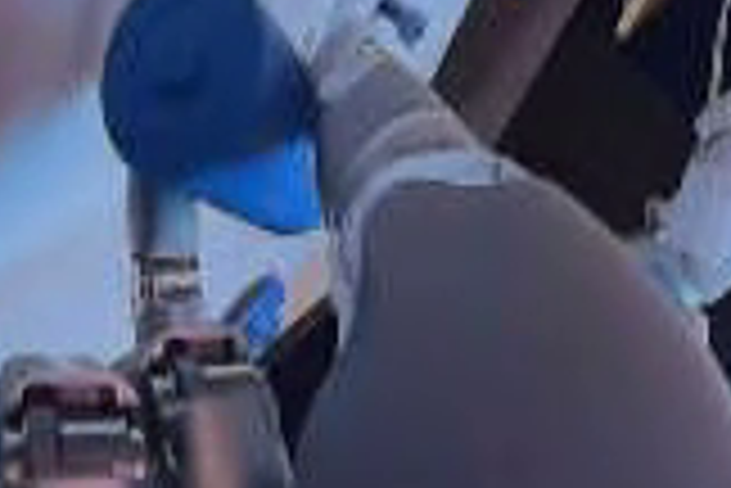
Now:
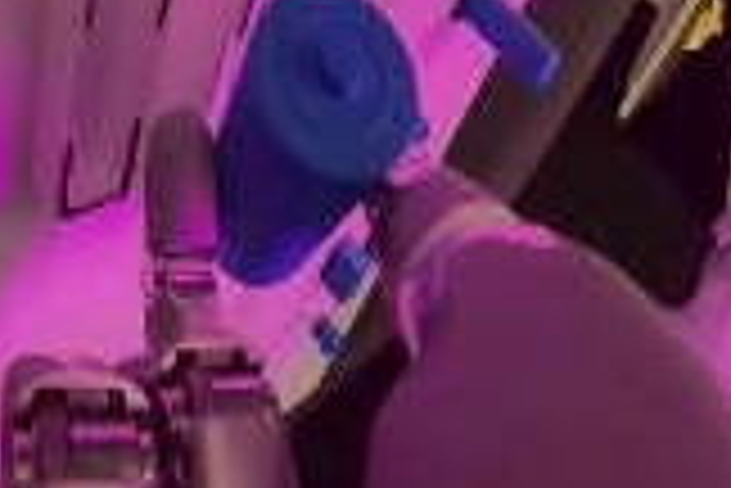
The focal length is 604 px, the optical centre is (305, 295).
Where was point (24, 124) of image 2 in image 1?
[101, 13]
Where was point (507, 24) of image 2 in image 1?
out of view
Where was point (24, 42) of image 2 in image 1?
out of view
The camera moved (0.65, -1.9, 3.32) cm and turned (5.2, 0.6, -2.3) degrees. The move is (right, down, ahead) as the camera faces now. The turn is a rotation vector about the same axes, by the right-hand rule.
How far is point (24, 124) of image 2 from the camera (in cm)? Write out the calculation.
Match in image 1: (101, 13)
Lens distortion: too large to triangulate
Estimated depth ≈ 11.8 cm
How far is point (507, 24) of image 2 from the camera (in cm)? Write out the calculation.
Match in image 1: out of view, so can't triangulate
Estimated depth ≈ 21.2 cm
